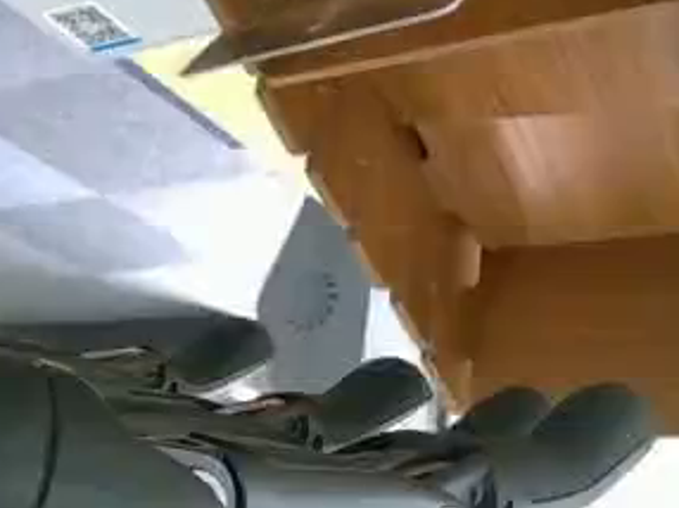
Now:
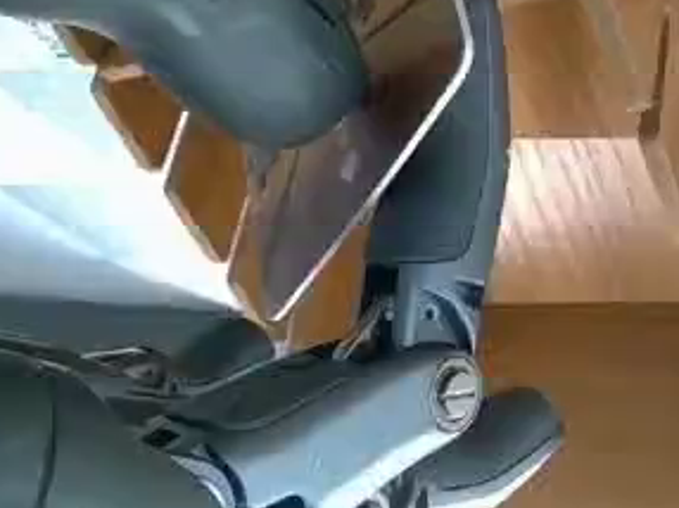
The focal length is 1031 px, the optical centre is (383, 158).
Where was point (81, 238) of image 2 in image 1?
[63, 257]
